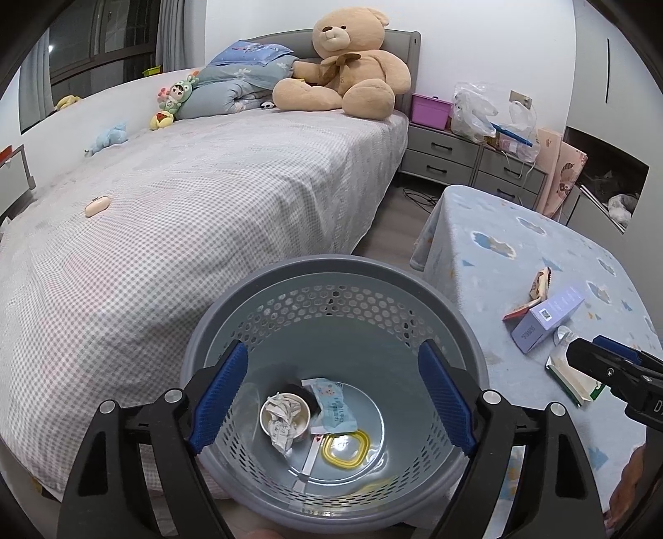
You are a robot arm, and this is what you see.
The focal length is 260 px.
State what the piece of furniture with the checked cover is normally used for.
Sleeping or resting
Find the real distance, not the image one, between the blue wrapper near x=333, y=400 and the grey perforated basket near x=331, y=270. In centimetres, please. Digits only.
22.5
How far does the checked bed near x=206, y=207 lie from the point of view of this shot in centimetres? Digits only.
27.1
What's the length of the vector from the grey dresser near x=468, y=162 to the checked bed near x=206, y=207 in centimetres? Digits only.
150.3
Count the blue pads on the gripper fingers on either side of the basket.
There are two blue pads.
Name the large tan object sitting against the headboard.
It is a big teddy bear with a bow at its neck.
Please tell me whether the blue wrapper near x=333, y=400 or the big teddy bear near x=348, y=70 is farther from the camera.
big teddy bear
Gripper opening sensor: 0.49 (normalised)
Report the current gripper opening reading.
0.49 (normalised)
